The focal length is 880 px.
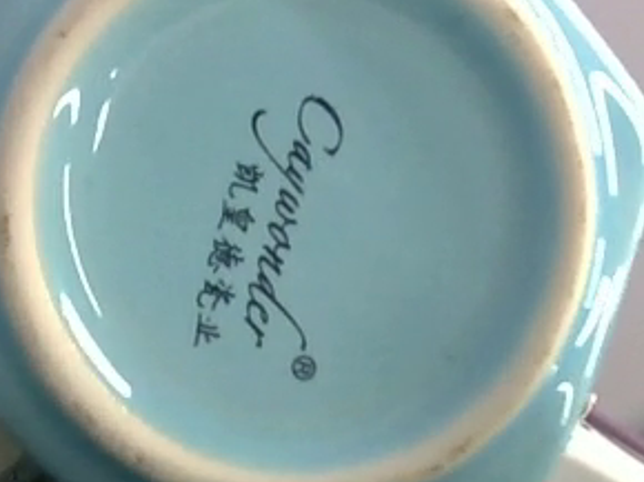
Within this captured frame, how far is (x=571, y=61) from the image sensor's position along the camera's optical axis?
0.253ft

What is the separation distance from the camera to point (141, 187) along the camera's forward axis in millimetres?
77

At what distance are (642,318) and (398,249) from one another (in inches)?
27.76

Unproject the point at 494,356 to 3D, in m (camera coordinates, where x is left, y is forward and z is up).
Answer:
(-0.015, 0.077, -0.010)

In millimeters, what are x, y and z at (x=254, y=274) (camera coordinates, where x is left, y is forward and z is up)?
(6, 80, -3)

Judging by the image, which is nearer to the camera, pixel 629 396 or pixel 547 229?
pixel 547 229

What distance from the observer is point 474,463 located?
7.6cm

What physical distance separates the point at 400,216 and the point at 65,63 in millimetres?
32

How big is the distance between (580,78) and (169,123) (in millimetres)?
35

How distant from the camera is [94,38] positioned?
0.240 ft

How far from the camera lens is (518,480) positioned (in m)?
0.079

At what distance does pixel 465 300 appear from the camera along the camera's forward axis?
0.257ft

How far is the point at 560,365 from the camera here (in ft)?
0.254

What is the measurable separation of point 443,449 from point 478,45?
1.33 inches

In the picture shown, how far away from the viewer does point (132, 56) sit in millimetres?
75

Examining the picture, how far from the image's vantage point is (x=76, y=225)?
0.075m

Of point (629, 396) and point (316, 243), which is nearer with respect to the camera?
point (316, 243)

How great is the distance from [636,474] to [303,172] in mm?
382

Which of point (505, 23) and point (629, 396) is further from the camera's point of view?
point (629, 396)

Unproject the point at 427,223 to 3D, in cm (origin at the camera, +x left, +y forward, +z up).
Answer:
(-0.9, 7.9, 0.1)
